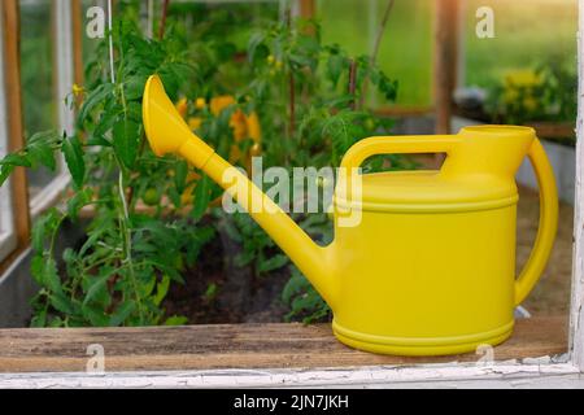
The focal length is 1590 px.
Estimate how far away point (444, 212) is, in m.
1.75
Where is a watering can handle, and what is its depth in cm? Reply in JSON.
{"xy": [544, 223], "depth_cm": 186.5}
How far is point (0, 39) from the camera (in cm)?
231.9
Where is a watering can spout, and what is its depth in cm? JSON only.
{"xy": [234, 184], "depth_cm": 181.8}
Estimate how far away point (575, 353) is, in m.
1.77
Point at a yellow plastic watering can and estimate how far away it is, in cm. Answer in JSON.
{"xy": [404, 232], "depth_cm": 175.5}
